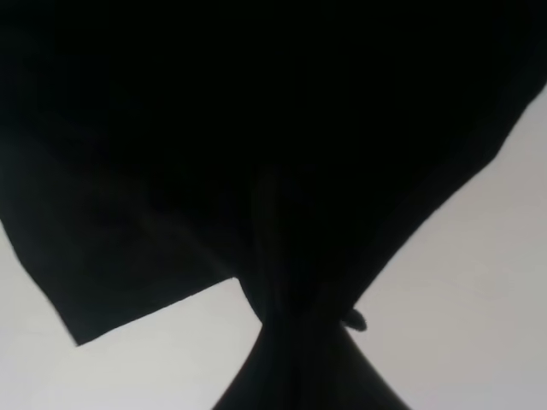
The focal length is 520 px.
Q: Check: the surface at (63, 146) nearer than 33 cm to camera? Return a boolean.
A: true
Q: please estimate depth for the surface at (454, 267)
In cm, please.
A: 27.4
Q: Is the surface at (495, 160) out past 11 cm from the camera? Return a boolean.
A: true
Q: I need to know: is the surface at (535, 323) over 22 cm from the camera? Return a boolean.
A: true
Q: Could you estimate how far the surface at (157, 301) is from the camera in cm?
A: 29.0
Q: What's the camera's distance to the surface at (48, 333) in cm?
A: 30.1
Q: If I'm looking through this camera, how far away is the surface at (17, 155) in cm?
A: 26.4
